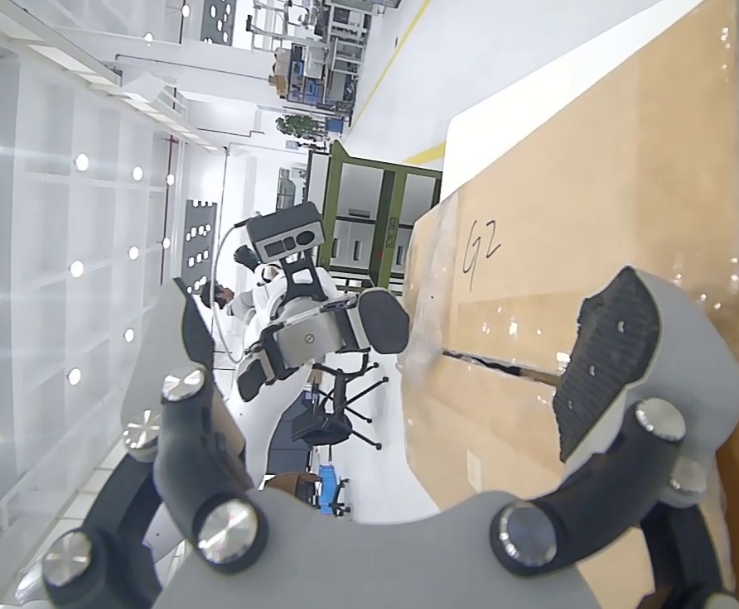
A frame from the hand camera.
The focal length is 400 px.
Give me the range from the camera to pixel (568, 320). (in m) 0.15
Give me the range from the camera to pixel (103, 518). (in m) 0.07
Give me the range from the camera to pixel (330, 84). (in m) 5.20
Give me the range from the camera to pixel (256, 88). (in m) 5.15
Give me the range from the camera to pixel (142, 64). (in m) 4.92
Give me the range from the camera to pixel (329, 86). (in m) 5.21
